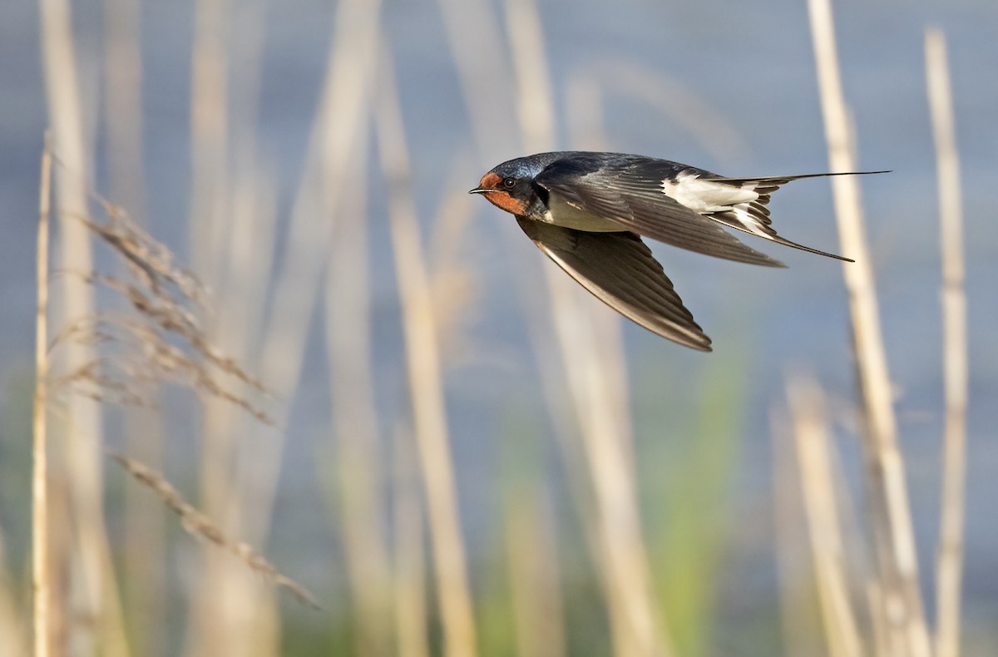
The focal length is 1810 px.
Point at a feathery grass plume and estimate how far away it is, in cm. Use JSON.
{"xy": [148, 328], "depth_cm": 87.5}
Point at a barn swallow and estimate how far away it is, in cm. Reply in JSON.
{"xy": [630, 210], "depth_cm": 67.2}
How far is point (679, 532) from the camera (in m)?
1.31
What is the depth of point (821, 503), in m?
1.28
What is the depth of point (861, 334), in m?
1.03
